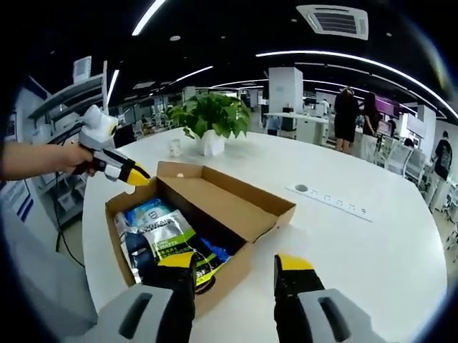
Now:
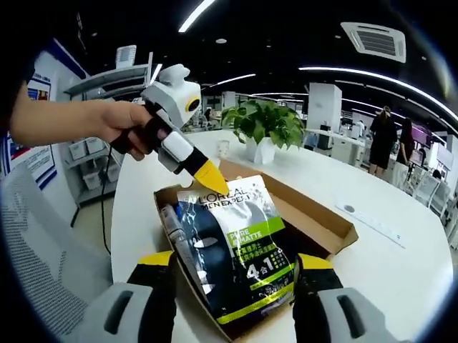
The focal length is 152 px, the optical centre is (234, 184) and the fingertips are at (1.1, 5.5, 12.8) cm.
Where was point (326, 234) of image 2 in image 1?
[263, 217]
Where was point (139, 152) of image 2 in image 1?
[89, 173]
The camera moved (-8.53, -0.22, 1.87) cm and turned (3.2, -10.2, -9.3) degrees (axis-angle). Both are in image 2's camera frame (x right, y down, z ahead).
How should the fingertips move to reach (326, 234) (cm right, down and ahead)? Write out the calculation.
Match in image 1: (263, 217)
Lens distortion: too large to triangulate
Depth: about 25.1 cm
Right of the camera: about 18.4 cm
Down from the camera: about 10.2 cm
Offset = (right, down, depth) - fingertips = (18.4, 10.2, 25.1) - (1.1, 5.5, 12.8) = (17.3, 4.7, 12.3) cm
Between the fingers? no
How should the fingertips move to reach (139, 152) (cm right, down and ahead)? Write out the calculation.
Match in image 1: (89, 173)
Lens distortion: too large to triangulate
Depth: about 18.5 cm
Right of the camera: about -13.8 cm
Down from the camera: about -4.6 cm
Offset = (right, down, depth) - fingertips = (-13.8, -4.6, 18.5) - (1.1, 5.5, 12.8) = (-14.9, -10.1, 5.7) cm
Between the fingers? no
